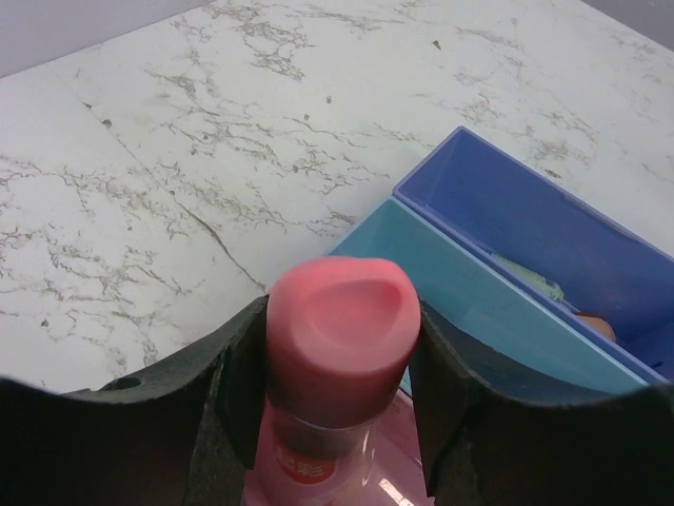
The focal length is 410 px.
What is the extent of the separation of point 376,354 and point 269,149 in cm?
23.8

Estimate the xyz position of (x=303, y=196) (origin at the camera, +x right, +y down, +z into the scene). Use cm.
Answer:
(-2.8, -4.1, 29.0)

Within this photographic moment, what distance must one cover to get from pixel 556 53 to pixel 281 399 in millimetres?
459

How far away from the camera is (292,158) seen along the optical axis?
1.007 feet

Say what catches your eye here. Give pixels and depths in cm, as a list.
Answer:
- dark blue bin [548,227]: 24.0 cm
- pink bin [405,469]: 21.1 cm
- pink-capped tube [340,335]: 10.5 cm

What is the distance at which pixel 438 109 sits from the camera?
354 mm

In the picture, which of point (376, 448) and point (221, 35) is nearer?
point (376, 448)

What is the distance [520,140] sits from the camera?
34.7 cm

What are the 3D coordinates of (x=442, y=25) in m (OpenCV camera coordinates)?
(0.102, -0.235, 0.421)

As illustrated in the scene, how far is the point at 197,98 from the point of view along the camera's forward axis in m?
0.327

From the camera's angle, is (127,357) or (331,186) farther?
(331,186)

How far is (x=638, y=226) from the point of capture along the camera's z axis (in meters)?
0.314

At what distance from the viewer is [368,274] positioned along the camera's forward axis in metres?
0.113

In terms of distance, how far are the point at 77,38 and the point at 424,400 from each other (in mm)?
390

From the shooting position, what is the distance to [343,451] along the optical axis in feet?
0.436

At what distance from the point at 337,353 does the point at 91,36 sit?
377 mm

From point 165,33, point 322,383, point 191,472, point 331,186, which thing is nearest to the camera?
point 191,472

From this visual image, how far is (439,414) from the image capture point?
9.8 centimetres
